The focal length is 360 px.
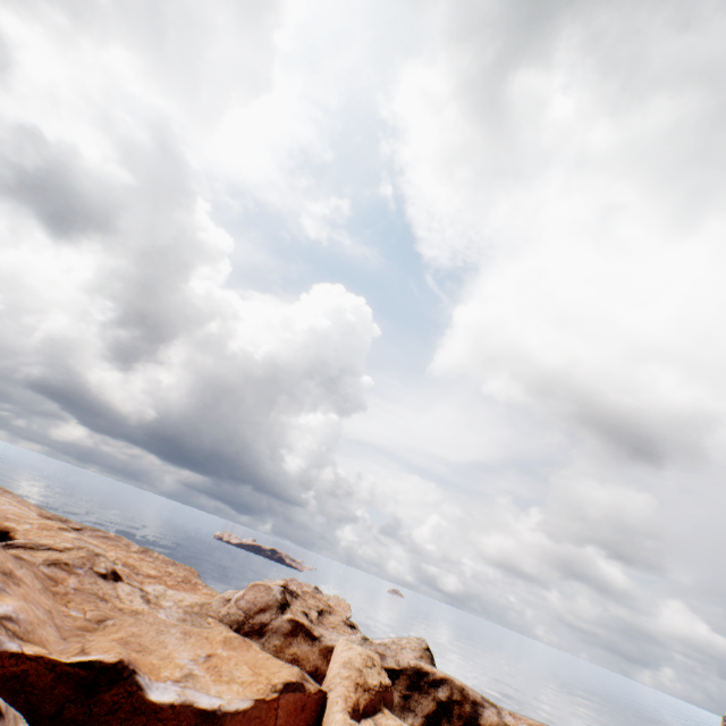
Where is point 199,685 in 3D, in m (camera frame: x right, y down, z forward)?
(-9.31, 18.34, 20.62)

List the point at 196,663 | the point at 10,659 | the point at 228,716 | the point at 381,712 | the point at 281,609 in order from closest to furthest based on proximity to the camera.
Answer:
the point at 10,659 → the point at 228,716 → the point at 196,663 → the point at 381,712 → the point at 281,609

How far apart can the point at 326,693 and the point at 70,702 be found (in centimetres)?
1688

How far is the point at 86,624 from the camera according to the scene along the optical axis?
2284 cm

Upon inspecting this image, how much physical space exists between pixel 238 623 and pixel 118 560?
17.5m

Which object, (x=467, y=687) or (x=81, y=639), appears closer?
(x=81, y=639)

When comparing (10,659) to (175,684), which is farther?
(175,684)

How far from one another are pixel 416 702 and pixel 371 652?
20.3 feet

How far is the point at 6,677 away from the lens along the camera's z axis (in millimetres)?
15359

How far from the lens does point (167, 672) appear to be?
67.3ft

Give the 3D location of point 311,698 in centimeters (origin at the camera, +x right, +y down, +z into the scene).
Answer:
(-356, 2310, 2502)

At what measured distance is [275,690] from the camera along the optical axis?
74.2 ft

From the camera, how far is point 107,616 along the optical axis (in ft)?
80.1

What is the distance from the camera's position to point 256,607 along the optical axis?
40.9 metres

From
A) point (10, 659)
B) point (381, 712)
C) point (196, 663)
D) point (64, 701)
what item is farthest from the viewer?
point (381, 712)

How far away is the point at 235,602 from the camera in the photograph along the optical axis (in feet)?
137

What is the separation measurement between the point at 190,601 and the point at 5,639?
30682 mm

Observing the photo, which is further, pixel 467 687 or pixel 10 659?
pixel 467 687

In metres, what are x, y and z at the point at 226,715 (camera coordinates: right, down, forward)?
(-7.17, 18.47, 19.03)

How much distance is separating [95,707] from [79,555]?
14.4m

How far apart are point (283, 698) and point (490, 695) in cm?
8370

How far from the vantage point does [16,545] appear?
26000mm

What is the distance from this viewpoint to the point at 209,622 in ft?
126
